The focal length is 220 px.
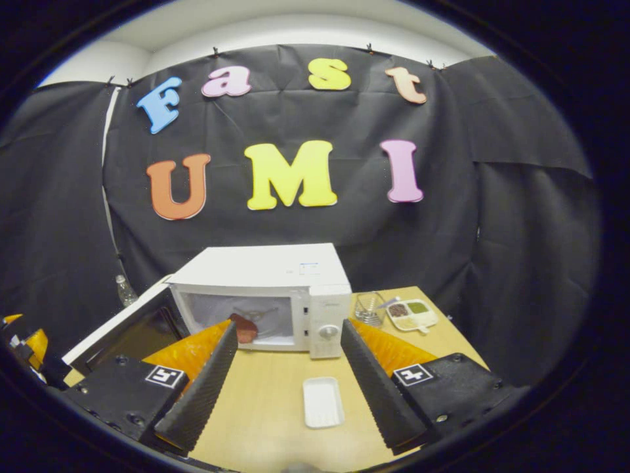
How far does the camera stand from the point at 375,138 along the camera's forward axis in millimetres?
781

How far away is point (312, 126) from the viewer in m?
0.767

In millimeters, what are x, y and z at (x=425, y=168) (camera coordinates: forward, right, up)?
(801, 510, 342)

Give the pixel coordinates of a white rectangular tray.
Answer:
[323, 402]

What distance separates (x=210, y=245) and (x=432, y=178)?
105.5cm

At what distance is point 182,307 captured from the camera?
0.400 metres

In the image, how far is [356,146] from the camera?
0.794m

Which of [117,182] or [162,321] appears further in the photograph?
[117,182]

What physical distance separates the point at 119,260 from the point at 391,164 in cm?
144.8

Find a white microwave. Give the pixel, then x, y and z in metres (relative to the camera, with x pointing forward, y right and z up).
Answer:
(278, 276), at (0.447, -0.078, -0.099)

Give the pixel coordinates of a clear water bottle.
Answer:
[123,290]

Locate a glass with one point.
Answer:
[369, 307]

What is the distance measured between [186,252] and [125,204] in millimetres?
443

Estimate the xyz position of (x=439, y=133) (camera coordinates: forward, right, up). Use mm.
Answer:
(756, 630, 560)

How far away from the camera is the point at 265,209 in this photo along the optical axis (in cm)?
84.3

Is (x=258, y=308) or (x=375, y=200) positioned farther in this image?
(x=375, y=200)

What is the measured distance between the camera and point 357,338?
113mm

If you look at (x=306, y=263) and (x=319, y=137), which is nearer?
(x=306, y=263)

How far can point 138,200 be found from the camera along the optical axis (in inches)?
27.98

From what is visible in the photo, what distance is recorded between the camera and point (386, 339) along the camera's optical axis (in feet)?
0.353

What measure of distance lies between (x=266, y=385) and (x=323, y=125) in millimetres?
1020
